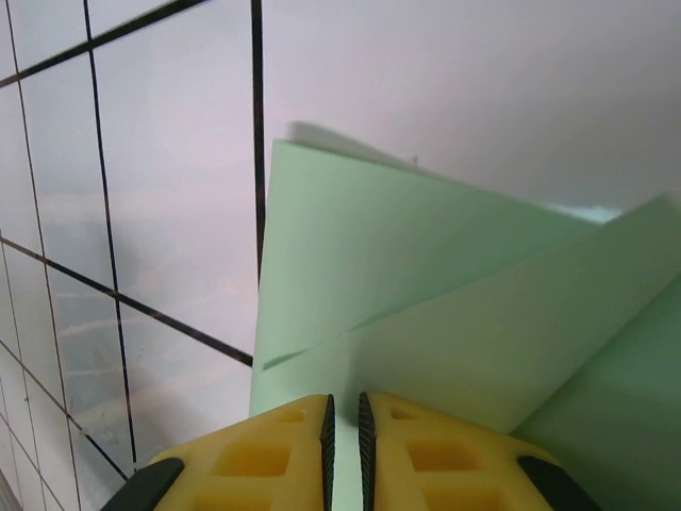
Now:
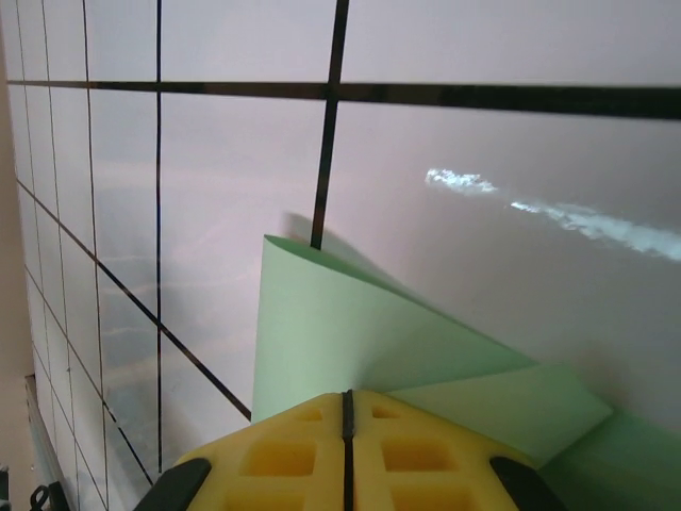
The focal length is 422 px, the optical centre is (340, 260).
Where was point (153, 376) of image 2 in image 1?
[117, 356]
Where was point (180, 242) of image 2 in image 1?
[129, 196]
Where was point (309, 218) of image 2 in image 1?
[250, 109]
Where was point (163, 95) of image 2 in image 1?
[95, 52]
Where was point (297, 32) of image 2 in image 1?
out of view
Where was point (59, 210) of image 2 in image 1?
[2, 227]
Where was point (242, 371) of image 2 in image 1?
[204, 301]
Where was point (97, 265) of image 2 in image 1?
[46, 265]
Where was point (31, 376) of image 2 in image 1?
out of view
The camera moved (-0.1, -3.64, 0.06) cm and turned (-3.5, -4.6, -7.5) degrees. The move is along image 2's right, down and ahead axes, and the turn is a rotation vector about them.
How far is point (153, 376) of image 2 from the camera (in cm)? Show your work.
Match in image 1: (117, 356)
Lens distortion: small
Corrected for the turn = (117, 356) rotated by (3.5, 4.6, 7.5) degrees = (152, 300)
Disparity in y = 300 - 376 = -76 px
Pixels from centre = 300 - 260 = 40 px
Depth = (focal length * move down - pixels from centre * move ahead) / disparity = (422 * (-3.64) - 40 * 0.06) / (-76) = (-1536.08 - 2.4) / (-76) = -1538.48 / (-76) = 20.2 cm
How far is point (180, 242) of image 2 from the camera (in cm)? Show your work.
Match in image 1: (129, 196)
Lens distortion: small
Corrected for the turn = (129, 196) rotated by (3.5, 4.6, 7.5) degrees = (179, 148)
Disparity in y = 148 - 242 = -94 px
Pixels from centre = 148 - 260 = -112 px
Depth = (focal length * move down - pixels from centre * move ahead) / disparity = (422 * (-3.64) - (-112) * 0.06) / (-94) = (-1536.08 - (-6.72)) / (-94) = -1529.36 / (-94) = 16.3 cm
